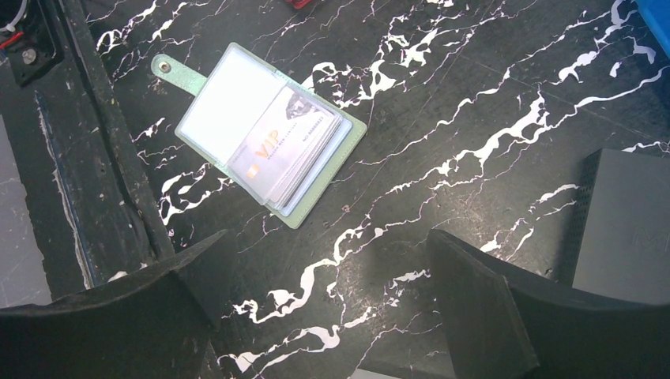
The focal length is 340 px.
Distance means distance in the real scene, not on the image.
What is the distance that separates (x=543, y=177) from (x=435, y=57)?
0.123m

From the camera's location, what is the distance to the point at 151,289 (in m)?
0.089

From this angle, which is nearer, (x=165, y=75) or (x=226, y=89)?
(x=226, y=89)

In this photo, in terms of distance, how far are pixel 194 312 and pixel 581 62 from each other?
11.38 inches

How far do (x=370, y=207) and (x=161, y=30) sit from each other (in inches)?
11.68

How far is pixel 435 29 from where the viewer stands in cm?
27.6

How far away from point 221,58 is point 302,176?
15.7cm

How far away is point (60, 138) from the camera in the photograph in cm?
38.6

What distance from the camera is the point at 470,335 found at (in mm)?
101

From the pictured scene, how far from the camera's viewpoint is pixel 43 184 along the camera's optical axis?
380 millimetres

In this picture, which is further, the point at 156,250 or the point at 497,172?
the point at 156,250

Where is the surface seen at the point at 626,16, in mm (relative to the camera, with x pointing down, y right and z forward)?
(-123, 204, 237)

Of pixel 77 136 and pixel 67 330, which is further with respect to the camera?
pixel 77 136

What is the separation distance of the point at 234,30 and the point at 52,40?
0.826 ft

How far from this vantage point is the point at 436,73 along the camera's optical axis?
27.1 cm

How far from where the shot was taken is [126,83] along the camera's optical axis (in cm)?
36.7

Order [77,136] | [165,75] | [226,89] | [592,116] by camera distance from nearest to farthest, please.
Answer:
1. [592,116]
2. [226,89]
3. [165,75]
4. [77,136]

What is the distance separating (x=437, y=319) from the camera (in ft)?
0.806

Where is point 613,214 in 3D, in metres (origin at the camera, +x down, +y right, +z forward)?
(0.013, 0.166, 0.202)

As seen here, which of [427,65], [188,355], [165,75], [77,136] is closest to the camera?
[188,355]

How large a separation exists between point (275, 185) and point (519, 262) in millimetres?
189

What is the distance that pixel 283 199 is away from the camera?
0.915 feet

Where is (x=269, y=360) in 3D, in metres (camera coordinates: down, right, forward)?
(0.136, -0.054, 0.278)
